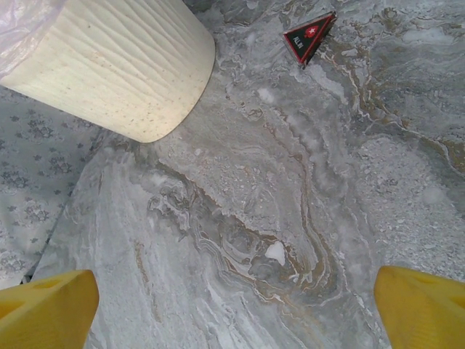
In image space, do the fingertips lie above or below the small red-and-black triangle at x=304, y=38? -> below
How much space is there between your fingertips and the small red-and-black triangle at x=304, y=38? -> 29.6 cm
